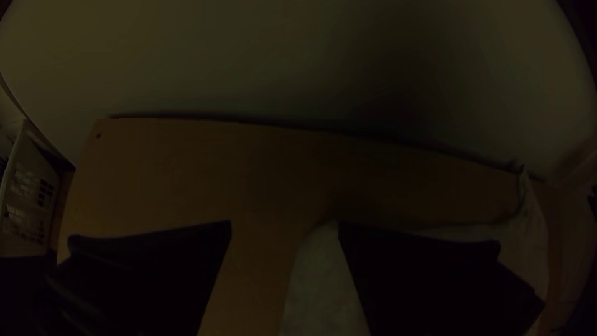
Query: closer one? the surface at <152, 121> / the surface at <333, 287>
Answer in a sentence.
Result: Of the surface at <152, 121> and the surface at <333, 287>, the one in front from the camera's view is the surface at <333, 287>.
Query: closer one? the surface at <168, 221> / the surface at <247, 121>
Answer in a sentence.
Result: Of the surface at <168, 221> and the surface at <247, 121>, the one in front from the camera's view is the surface at <168, 221>.
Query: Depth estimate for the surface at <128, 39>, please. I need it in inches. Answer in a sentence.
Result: As far as I can tell, the surface at <128, 39> is 5.3 in from the camera.
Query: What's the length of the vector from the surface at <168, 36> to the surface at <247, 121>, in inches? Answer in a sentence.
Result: Taking depth into account, the surface at <168, 36> and the surface at <247, 121> are 5.2 in apart.
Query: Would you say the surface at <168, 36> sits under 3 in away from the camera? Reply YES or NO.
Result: NO
